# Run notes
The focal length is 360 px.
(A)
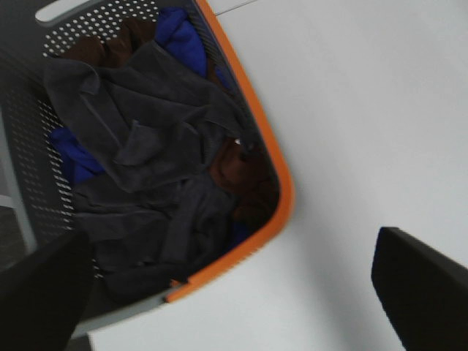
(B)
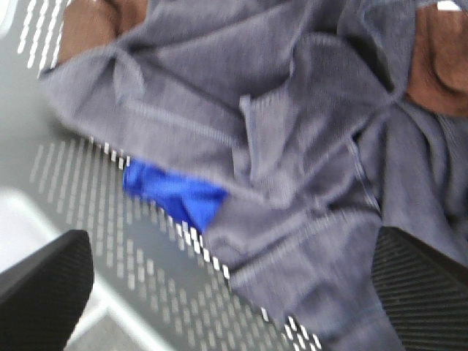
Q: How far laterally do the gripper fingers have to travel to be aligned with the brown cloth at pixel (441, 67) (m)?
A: right: 0.113 m
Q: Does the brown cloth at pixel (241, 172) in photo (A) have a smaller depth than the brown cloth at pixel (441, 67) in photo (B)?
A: no
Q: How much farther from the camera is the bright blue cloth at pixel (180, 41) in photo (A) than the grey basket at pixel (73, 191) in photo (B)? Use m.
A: 0.211 m
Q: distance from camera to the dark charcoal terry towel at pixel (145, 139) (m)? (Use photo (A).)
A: 0.415 m
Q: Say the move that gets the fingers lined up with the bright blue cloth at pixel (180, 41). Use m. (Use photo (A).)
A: left: 0.064 m / up: 0.048 m
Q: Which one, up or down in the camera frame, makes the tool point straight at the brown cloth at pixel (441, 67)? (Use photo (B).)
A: up
